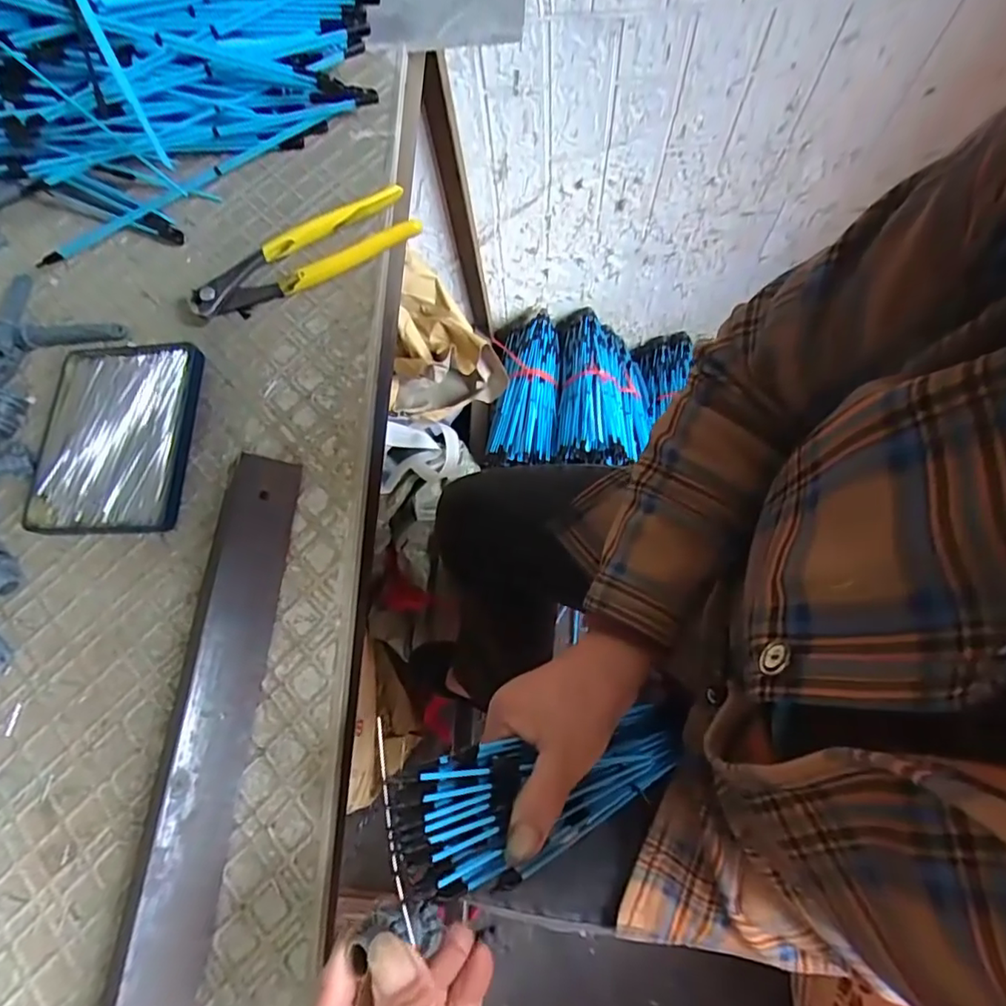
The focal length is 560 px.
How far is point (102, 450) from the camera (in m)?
0.361
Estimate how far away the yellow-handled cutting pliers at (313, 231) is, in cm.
39.8
